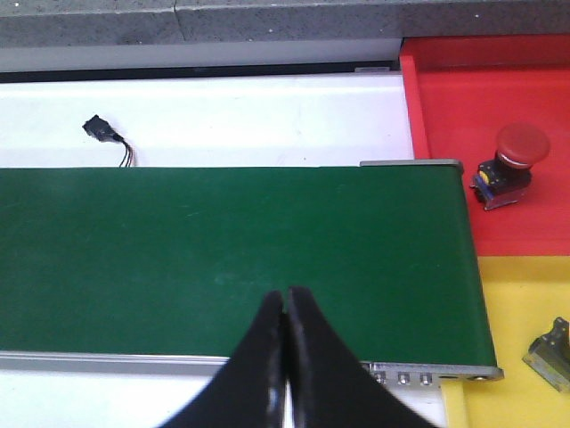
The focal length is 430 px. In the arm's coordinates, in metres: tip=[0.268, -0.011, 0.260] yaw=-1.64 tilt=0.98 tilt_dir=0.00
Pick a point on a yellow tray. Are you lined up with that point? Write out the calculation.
Yellow tray: at (527, 289)
Spot straight below the gripper: (323, 425)
Gap right in the image ≈ 0.163 m
Gap up in the image ≈ 0.096 m
Image right, in the arm's axes = (cos(yaw), sin(yaw)) = (cos(-1.64), sin(-1.64)) = (-0.069, -0.998)
Image up, in the arm's axes = (-sin(yaw), cos(yaw)) = (0.998, -0.069)
Move = gap right × image right + gap up × image up = 0.163 × (-0.069, -0.998) + 0.096 × (0.998, -0.069) = (0.085, -0.169) m
Goal = tip + move = (0.268, -0.011) + (0.085, -0.169) = (0.353, -0.180) m
Length of the move = √(0.085² + (-0.169)²) = 0.189 m
Lined up (within 0.02 m)? 0.189 ≥ 0.02, so no
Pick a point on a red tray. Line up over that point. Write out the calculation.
Red tray: at (472, 86)
Spot straight below the gripper: (323, 425)
Gap right in the image ≈ 0.175 m
Gap up in the image ≈ 0.313 m
Image right, in the arm's axes = (cos(yaw), sin(yaw)) = (cos(-1.64), sin(-1.64)) = (-0.069, -0.998)
Image up, in the arm's axes = (-sin(yaw), cos(yaw)) = (0.998, -0.069)
Move = gap right × image right + gap up × image up = 0.175 × (-0.069, -0.998) + 0.313 × (0.998, -0.069) = (0.300, -0.196) m
Goal = tip + move = (0.268, -0.011) + (0.300, -0.196) = (0.568, -0.207) m
Length of the move = √(0.300² + (-0.196)²) = 0.358 m
Lined up to begin with (within 0.02 m)? 0.358 ≥ 0.02, so no
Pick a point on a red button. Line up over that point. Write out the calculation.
Red button: at (523, 144)
Spot straight below the gripper: (323, 425)
Gap right in the image ≈ 0.163 m
Gap up in the image ≈ 0.179 m
Image right, in the arm's axes = (cos(yaw), sin(yaw)) = (cos(-1.64), sin(-1.64)) = (-0.069, -0.998)
Image up, in the arm's axes = (-sin(yaw), cos(yaw)) = (0.998, -0.069)
Move = gap right × image right + gap up × image up = 0.163 × (-0.069, -0.998) + 0.179 × (0.998, -0.069) = (0.167, -0.175) m
Goal = tip + move = (0.268, -0.011) + (0.167, -0.175) = (0.435, -0.186) m
Length of the move = √(0.167² + (-0.175)²) = 0.242 m
Lined up to begin with (within 0.02 m)? 0.242 ≥ 0.02, so no
